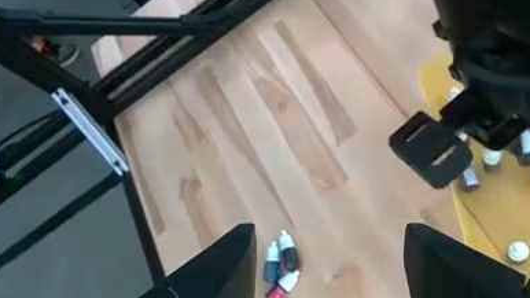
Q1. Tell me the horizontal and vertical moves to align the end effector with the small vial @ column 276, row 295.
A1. left 3.4 centimetres and down 25.6 centimetres

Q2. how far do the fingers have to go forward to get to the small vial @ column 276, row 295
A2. around 33.0 centimetres

